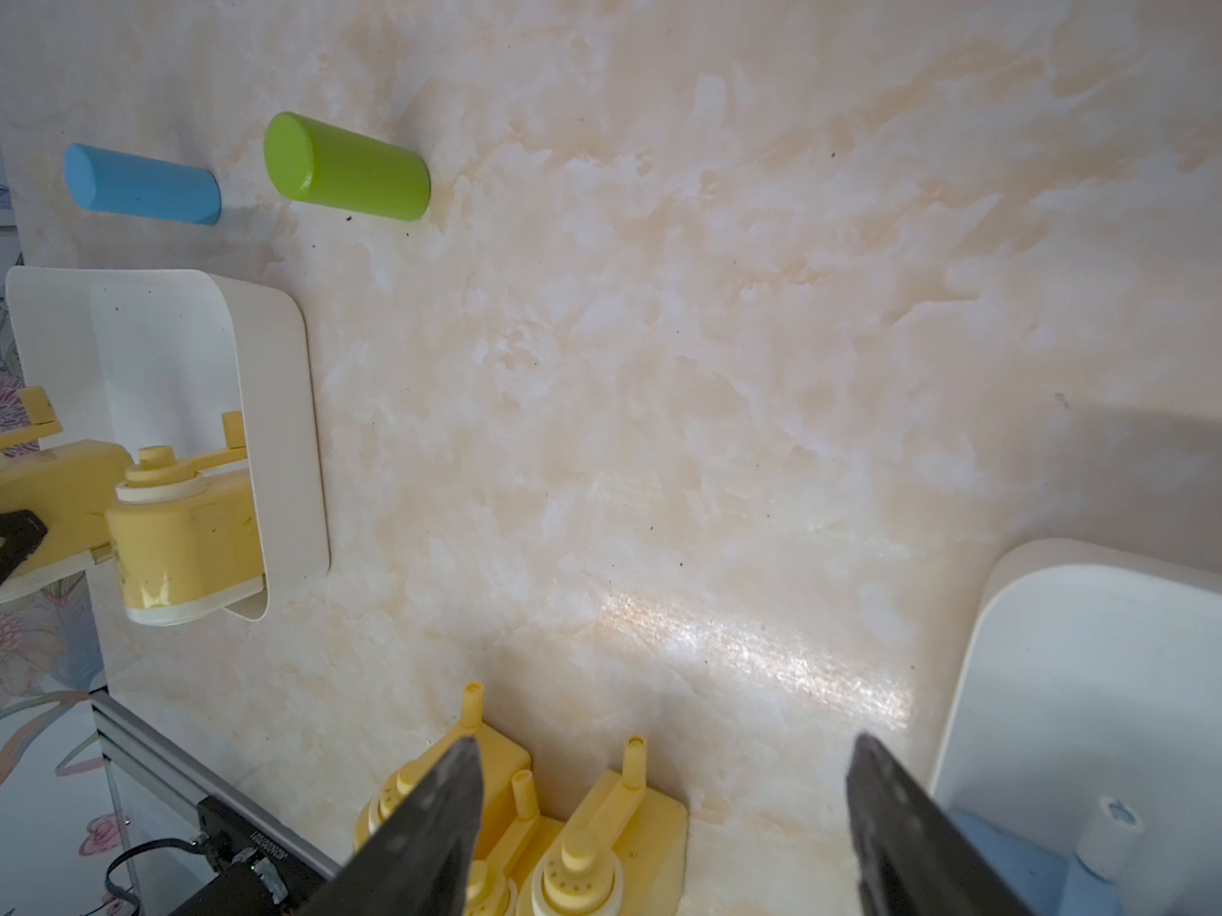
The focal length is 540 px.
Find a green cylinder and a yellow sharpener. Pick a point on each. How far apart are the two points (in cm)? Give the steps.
Green cylinder: at (328, 167), depth ≈ 21.3 cm
Yellow sharpener: at (62, 484), depth ≈ 27.8 cm
Difference in the image plane ≈ 21.2 cm
Depth difference = 27.8 − 21.3 = 6.5 cm
Distance = √(difference in the image plane² + depth difference²) = √(21.2² + 6.5²) = 22.2 cm
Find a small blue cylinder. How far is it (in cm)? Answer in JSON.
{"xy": [122, 184], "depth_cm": 28.3}
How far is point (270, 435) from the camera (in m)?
0.298
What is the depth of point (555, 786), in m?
0.297
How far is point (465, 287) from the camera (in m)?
0.258
